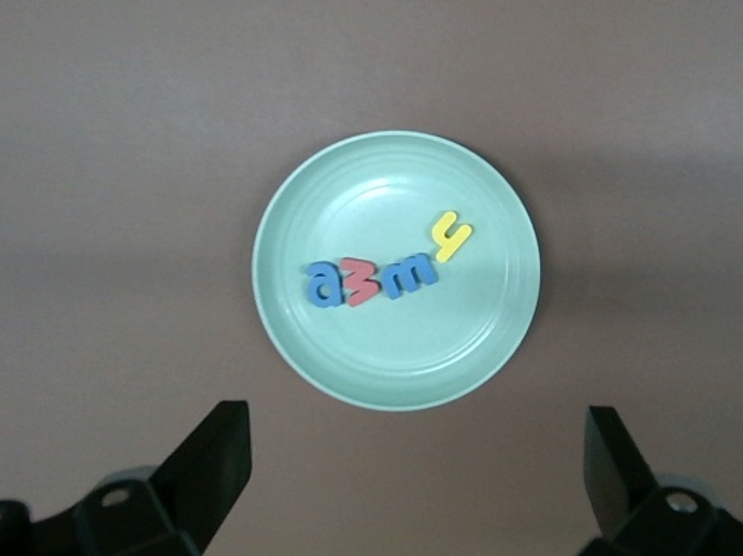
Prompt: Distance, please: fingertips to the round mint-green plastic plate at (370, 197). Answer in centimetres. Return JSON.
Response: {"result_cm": 26.0}

